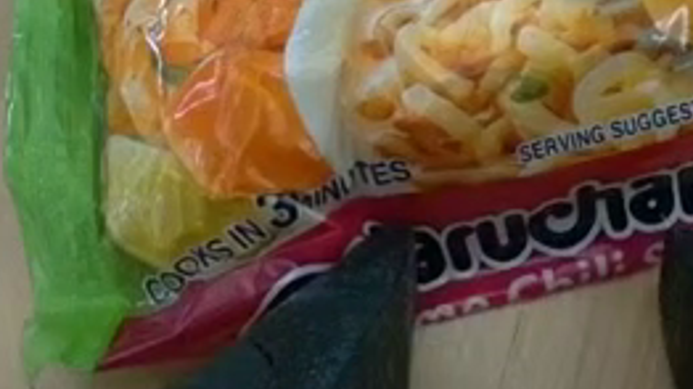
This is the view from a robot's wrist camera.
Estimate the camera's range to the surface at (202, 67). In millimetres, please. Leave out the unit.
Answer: 99
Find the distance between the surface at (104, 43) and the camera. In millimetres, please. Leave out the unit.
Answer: 110
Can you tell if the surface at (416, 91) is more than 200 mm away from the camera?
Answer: no
